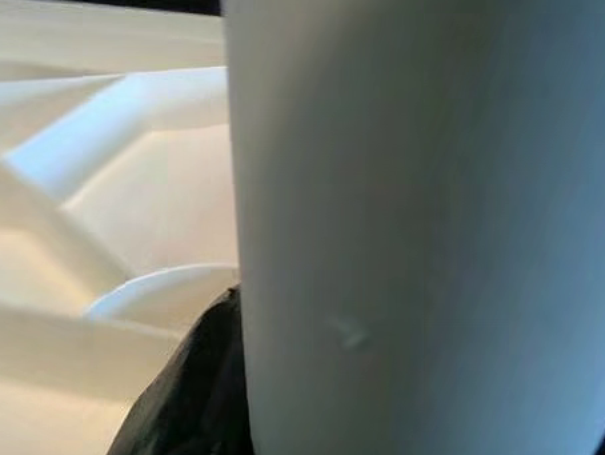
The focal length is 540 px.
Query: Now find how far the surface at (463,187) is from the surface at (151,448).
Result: ~1.7 in
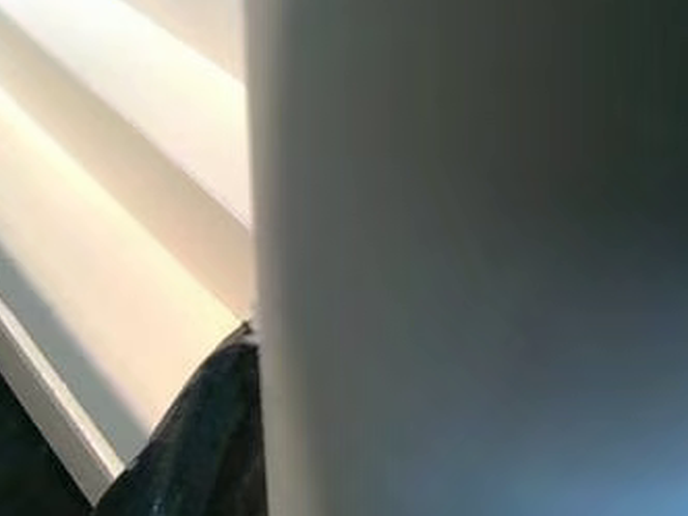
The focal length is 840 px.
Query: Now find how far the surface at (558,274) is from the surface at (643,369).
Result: ~0.3 in
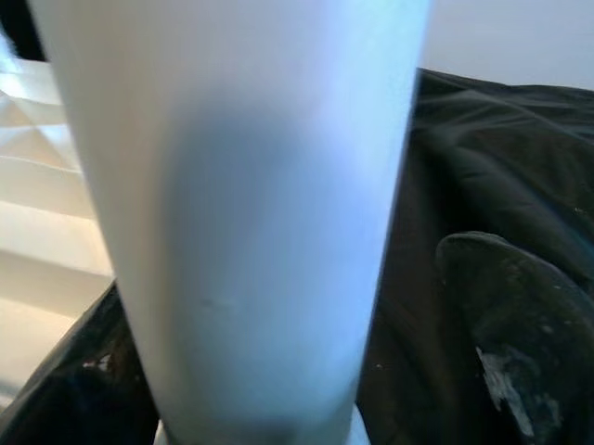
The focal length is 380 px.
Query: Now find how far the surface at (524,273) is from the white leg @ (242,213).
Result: ~2.2 in
